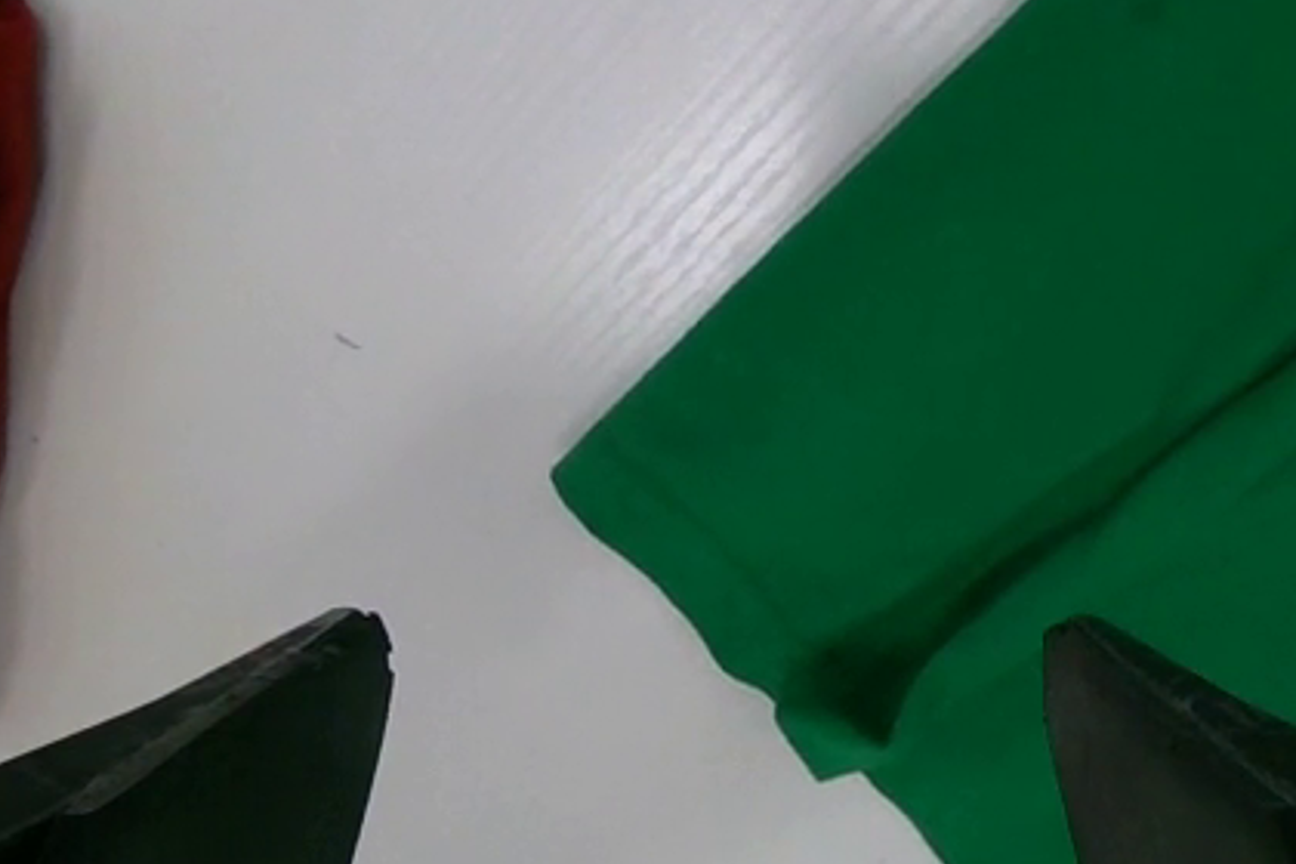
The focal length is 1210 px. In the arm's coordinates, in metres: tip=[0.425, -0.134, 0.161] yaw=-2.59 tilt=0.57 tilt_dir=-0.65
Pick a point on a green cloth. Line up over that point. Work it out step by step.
Green cloth: at (1272, 322)
Spot straight below the gripper: (866, 345)
Offset right in the image ~ 0.087 m
Offset up in the image ~ 0.009 m
Image right, in the arm's axes = (cos(yaw), sin(yaw)) = (cos(-2.59), sin(-2.59)) = (-0.852, -0.524)
Image up, in the arm's axes = (-sin(yaw), cos(yaw)) = (0.524, -0.852)
Move = offset right * image right + offset up * image up = 0.087 * (-0.852, -0.524) + 0.009 * (0.524, -0.852) = (-0.069, -0.053) m
New position = tip + move = (0.425, -0.134) + (-0.069, -0.053) = (0.356, -0.187) m
Length of the move = sqrt((-0.069)**2 + (-0.053)**2) = 0.087 m
Lined up before the move (within 0.02 m)? 0.087 >= 0.02, so no
